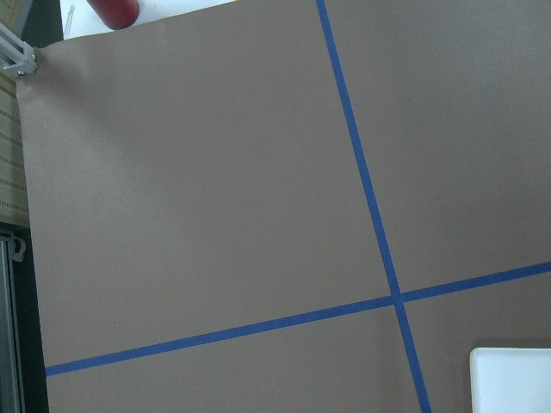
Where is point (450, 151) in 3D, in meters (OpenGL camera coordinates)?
(0.200, 0.066, -0.458)

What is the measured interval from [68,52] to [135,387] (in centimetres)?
43.0

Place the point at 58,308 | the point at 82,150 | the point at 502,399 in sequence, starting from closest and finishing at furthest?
the point at 502,399 < the point at 58,308 < the point at 82,150

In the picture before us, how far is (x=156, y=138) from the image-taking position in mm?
494

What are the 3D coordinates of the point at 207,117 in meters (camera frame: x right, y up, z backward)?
(-0.084, 0.113, -0.493)

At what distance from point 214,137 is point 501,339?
1.272ft

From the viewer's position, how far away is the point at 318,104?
483 mm

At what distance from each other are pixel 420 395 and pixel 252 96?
0.384 m

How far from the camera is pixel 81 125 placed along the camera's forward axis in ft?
1.660

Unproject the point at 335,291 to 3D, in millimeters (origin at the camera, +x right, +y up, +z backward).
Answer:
(65, -90, -439)

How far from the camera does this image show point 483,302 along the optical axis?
42.3cm

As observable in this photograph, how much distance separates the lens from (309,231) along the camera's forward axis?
454 millimetres

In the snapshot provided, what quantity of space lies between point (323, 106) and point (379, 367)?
0.989 feet

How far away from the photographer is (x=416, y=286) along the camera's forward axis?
433 mm

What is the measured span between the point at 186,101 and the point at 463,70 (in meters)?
0.337

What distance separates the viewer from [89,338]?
452mm

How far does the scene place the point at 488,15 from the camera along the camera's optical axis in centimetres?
48.5

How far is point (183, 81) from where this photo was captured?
506mm

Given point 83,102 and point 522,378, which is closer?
point 522,378

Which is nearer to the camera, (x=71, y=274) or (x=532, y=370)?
(x=532, y=370)

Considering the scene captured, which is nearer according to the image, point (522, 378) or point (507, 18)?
point (522, 378)

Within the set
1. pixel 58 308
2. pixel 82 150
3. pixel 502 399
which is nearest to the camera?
pixel 502 399

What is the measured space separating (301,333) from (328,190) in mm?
162
